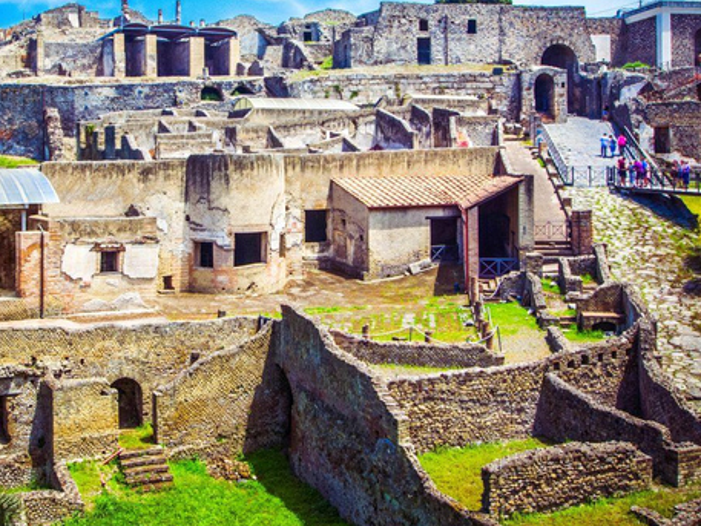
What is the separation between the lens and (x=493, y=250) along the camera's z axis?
93.0 ft

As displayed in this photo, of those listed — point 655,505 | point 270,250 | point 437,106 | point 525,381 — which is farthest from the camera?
point 437,106

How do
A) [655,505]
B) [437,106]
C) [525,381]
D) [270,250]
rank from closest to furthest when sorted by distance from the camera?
[655,505]
[525,381]
[270,250]
[437,106]

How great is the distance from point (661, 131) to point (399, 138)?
9907 millimetres

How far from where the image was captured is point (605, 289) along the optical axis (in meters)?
21.5

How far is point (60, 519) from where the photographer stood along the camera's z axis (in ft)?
51.7

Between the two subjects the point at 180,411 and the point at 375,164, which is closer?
the point at 180,411

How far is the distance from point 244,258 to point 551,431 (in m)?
11.6

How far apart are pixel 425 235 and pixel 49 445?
1280 cm

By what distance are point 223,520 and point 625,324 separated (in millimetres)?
9441

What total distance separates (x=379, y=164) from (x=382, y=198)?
2292 millimetres

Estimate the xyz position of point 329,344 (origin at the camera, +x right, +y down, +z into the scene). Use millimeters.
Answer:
(-390, 1440, 17305)

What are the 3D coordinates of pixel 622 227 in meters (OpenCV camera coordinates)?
(7.38, -0.98, 27.14)

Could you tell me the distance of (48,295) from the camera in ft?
68.4

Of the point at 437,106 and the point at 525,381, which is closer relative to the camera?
the point at 525,381

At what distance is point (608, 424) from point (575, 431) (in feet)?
2.38

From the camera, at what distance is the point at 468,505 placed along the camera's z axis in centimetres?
1375

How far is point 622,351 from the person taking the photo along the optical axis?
1778 centimetres

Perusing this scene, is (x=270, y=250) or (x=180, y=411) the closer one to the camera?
(x=180, y=411)

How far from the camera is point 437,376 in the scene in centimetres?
1577

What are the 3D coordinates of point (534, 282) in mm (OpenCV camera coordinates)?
(4214, 448, 22771)

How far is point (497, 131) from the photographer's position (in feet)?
117

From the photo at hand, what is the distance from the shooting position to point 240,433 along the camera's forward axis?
1925 cm
